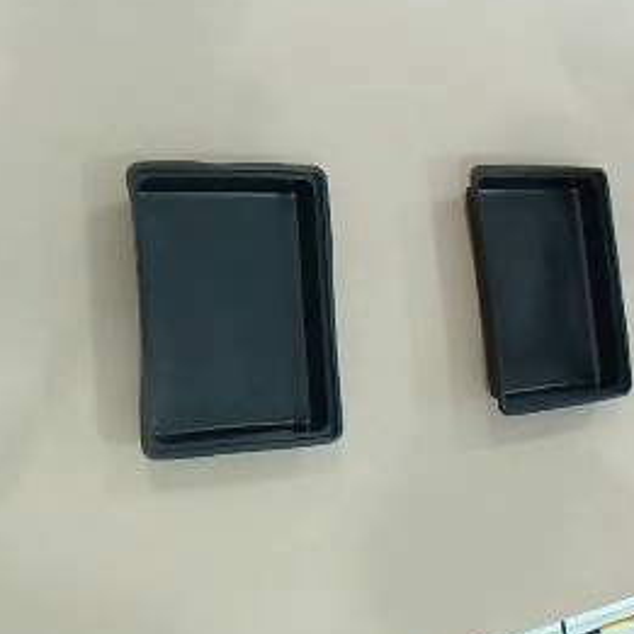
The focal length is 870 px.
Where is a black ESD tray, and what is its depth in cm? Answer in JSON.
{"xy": [234, 246], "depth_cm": 58.7}
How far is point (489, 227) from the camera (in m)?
0.653
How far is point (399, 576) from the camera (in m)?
0.647
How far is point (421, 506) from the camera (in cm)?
64.9
